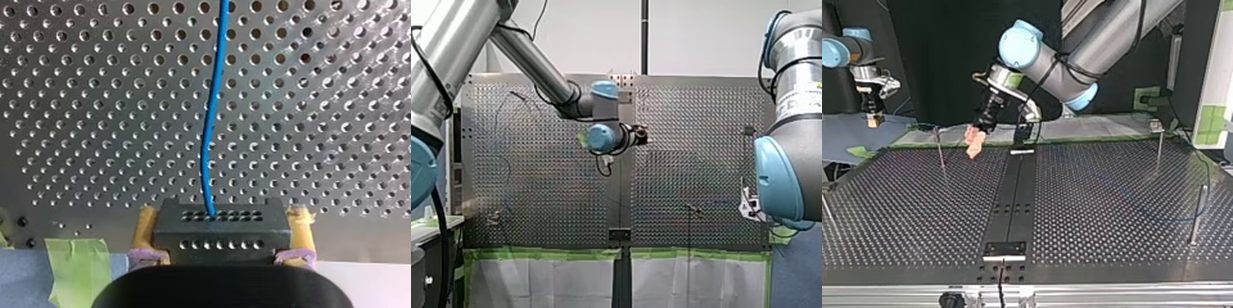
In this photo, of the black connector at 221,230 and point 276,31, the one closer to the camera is the black connector at 221,230.
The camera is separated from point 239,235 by 11.8 cm.
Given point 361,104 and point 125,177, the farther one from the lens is point 125,177.
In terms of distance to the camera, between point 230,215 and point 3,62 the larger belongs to point 3,62.
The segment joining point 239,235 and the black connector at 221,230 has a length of 0.6 cm.
